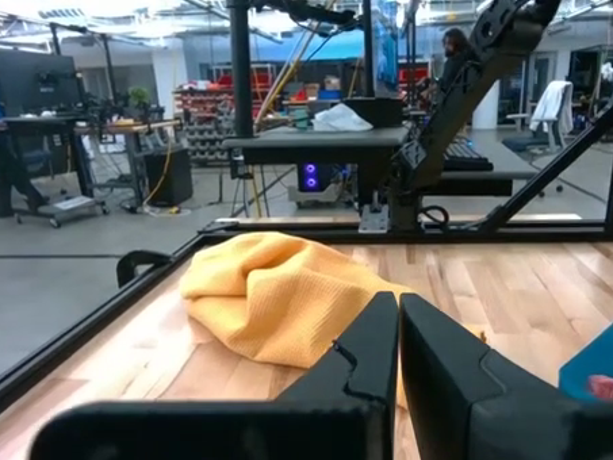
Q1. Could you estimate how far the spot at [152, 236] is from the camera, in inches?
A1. 138.0 in

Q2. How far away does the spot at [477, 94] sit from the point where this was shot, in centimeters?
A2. 58.0 cm

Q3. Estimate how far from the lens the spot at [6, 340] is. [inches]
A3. 87.3 in

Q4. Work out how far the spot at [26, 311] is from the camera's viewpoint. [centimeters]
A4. 247.5 cm

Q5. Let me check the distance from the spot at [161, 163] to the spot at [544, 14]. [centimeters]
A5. 393.9 cm

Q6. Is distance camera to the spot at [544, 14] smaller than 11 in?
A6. no

